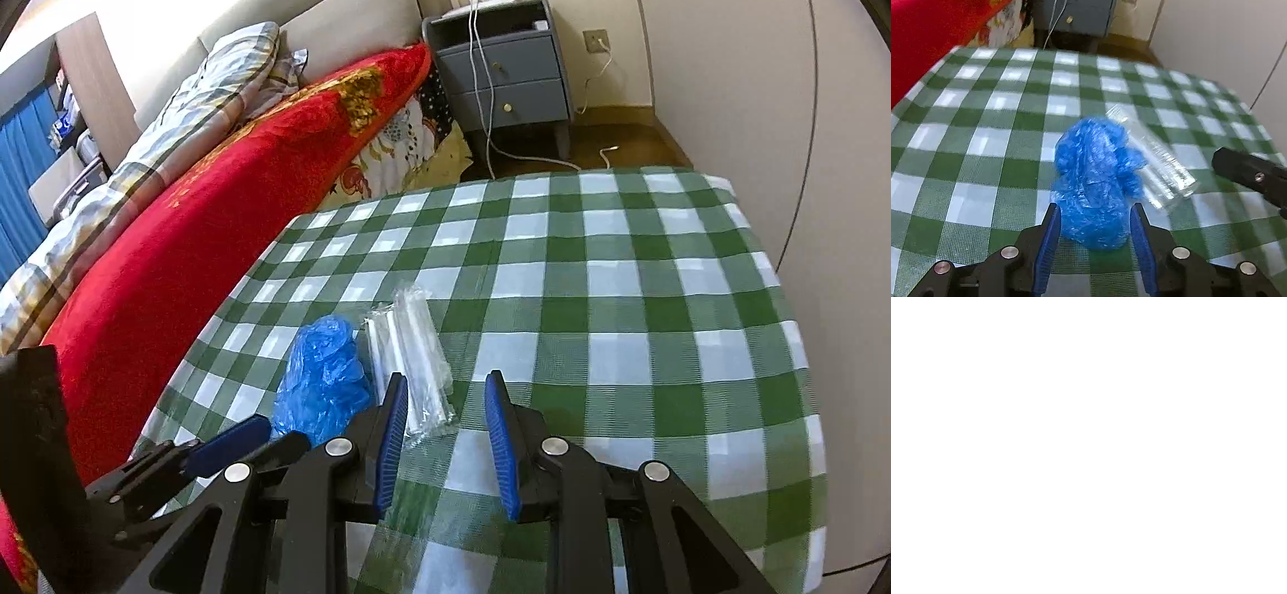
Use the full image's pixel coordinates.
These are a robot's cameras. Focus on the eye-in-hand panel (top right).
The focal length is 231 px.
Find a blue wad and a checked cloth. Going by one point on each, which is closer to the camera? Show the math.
Blue wad: pixel (1096, 184), depth ≈ 12.4 cm
Checked cloth: pixel (977, 169), depth ≈ 15.1 cm
Compare the depths: 12.4 < 15.1
Answer: blue wad
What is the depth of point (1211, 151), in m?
0.220
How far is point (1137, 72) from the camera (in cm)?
31.4
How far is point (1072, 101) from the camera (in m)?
0.232
